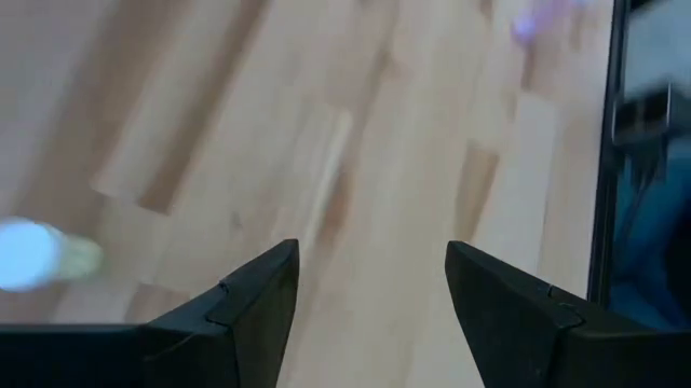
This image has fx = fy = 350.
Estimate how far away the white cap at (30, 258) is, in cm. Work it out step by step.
Real size ≈ 2.8 cm
Opposite edges: (30, 220), (30, 289)
Size in the image = 289 - 220 = 69 px
Depth = focal length * real size / size in the image = 350 * 2.8 / 69 = 14.2 cm
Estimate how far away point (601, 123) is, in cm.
34.1
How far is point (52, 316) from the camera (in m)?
0.197
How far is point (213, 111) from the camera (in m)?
0.241
